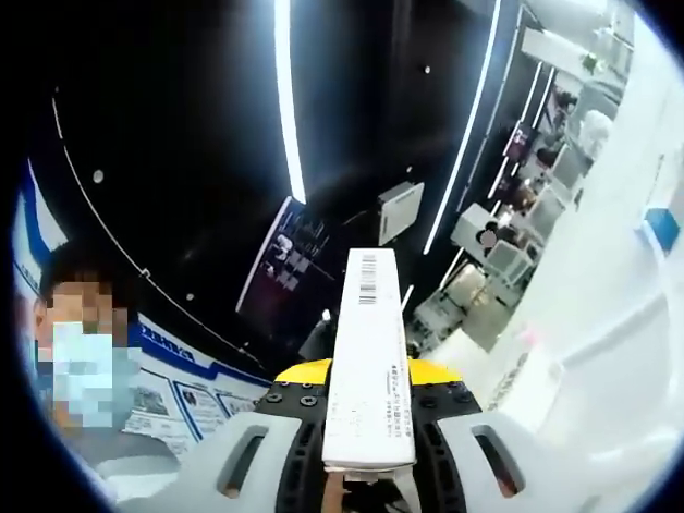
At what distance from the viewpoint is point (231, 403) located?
1910 mm

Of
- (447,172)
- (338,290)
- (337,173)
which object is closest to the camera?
(338,290)

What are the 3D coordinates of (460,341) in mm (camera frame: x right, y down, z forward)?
(1004, 741, 1712)

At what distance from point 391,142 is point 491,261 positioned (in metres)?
1.97

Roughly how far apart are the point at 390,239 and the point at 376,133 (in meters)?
1.88

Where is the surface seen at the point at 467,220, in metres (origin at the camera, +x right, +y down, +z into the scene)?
(2.885, -0.848, 4.739)

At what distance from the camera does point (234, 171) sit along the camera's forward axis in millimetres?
1766

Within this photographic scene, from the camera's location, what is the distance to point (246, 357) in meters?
3.37

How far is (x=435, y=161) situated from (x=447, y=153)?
0.33 meters

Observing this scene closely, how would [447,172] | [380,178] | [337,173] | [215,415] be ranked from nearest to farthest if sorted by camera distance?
[215,415], [337,173], [380,178], [447,172]

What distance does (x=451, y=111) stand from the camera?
9.068 ft

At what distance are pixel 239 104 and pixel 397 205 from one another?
2593mm

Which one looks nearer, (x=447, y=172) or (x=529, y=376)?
(x=529, y=376)

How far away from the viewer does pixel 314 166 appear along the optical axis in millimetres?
2284

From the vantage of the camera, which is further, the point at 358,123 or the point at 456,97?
the point at 456,97

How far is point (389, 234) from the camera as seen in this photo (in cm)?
372.4

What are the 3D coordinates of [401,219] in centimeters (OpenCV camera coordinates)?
(96.3, -60.8, 365.8)

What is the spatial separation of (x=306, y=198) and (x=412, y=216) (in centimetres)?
203.8

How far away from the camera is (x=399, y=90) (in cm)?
213.8

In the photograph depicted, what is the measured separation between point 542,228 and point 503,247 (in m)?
0.86

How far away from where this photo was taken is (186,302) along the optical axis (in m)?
2.14

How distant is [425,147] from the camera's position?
2990 mm

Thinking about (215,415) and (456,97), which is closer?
(215,415)
